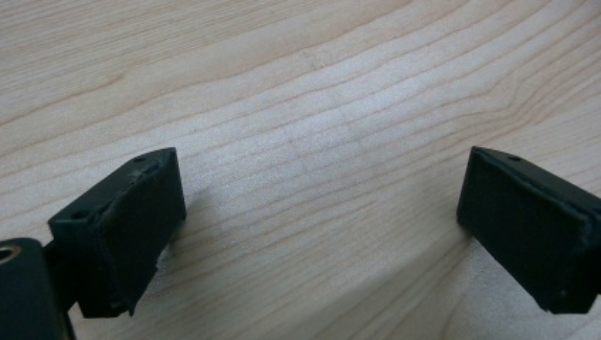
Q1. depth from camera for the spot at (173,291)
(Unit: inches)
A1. 3.5 in

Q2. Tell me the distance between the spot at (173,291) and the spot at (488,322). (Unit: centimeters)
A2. 9.0 cm

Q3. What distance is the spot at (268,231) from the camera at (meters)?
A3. 0.095 m

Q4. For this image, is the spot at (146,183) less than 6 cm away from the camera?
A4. no

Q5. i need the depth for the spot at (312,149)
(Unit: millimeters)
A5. 107 mm

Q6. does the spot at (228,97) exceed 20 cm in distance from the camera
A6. no

